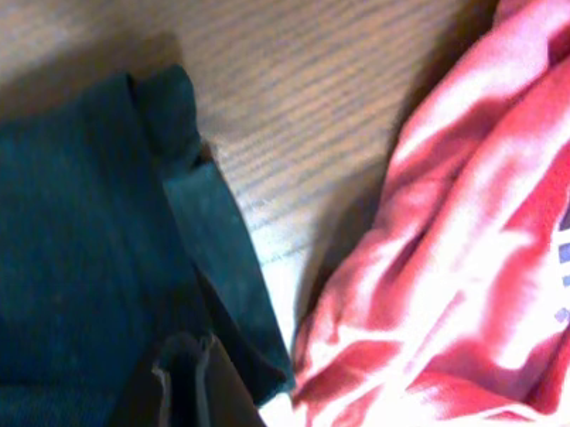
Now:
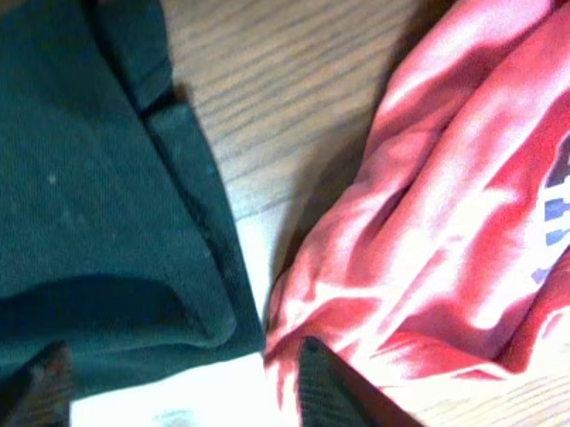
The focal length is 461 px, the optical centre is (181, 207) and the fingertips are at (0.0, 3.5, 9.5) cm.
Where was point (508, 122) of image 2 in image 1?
[516, 171]
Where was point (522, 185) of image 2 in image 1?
[536, 230]
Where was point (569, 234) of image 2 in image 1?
out of view
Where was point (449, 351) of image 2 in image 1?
[476, 392]
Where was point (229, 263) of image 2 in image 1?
[256, 308]
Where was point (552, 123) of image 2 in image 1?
[559, 171]
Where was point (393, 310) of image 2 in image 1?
[418, 351]
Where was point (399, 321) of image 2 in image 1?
[424, 362]
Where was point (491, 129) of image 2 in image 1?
[500, 177]
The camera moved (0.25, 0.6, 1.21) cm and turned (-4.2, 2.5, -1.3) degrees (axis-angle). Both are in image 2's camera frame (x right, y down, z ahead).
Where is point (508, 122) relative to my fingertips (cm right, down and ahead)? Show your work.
Match in image 1: (516, 171)
Lens distortion: small
Corrected for the turn = (516, 171) rotated by (4.2, -2.5, 1.3) degrees = (490, 146)
Parallax in y = 146 - 122 = 24 px
Pixels from centre = 146 - 207 = -61 px
Depth = (focal length × move down - pixels from centre × move ahead) / parallax = (461 × 0.6 - (-61) × 1.21) / 24 = (276.6 - (-73.81)) / 24 = 350.41 / 24 = 14.6 cm
Right of the camera = (x - centre x) × depth / focal length = (508 - 181) × 14.6 / 461 = 10.4 cm
Down from the camera = (y - centre y) × depth / focal length = (122 - 207) × 14.6 / 461 = -2.7 cm
From the fingertips = (right, down, depth) - fingertips = (10.4, -2.7, 14.6) - (0.0, 3.5, 9.5) = (10.4, -6.2, 5.1) cm
Between the fingers? no
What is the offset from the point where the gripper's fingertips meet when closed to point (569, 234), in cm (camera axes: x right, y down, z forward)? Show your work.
Match in image 1: out of view, so can't triangulate
Depth by eye ≈ 15.6 cm
Right of the camera ≈ 13.3 cm
Down from the camera ≈ 0.9 cm
From the fingertips = (right, down, depth) - fingertips = (13.3, 0.9, 15.6) - (0.0, 3.5, 9.5) = (13.3, -2.6, 6.1) cm
Between the fingers? no
